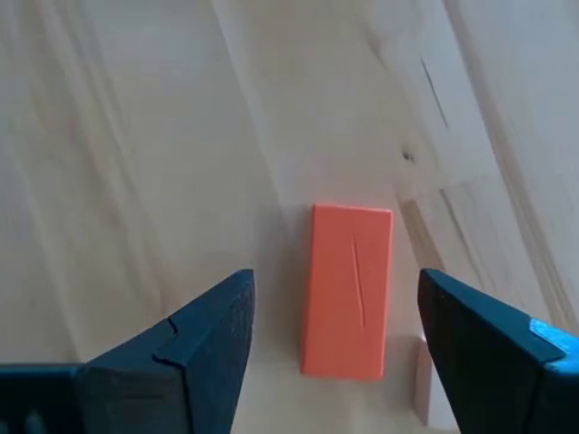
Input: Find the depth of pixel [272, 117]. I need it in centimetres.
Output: Depth: 15.1 centimetres.
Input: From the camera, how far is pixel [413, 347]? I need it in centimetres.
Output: Pixel [413, 347] sits about 15.0 centimetres away.
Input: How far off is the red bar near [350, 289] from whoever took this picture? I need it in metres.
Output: The depth is 0.135 metres.
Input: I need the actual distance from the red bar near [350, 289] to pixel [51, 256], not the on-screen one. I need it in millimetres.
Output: They're about 111 millimetres apart.
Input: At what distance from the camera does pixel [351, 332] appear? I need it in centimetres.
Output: I'd estimate 13.5 centimetres.
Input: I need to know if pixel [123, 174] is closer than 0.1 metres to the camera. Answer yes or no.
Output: No
